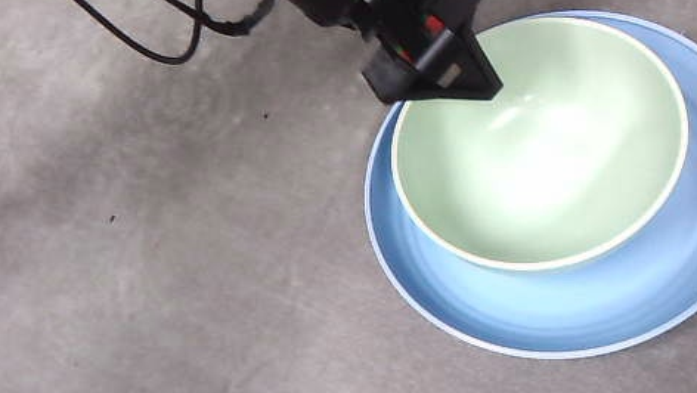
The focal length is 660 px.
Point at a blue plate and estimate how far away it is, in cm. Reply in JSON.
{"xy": [604, 305], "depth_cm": 33.1}
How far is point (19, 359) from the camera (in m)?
0.419
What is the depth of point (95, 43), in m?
0.505
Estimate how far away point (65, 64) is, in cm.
50.6
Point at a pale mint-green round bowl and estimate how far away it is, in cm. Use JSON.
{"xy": [539, 176], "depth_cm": 36.4}
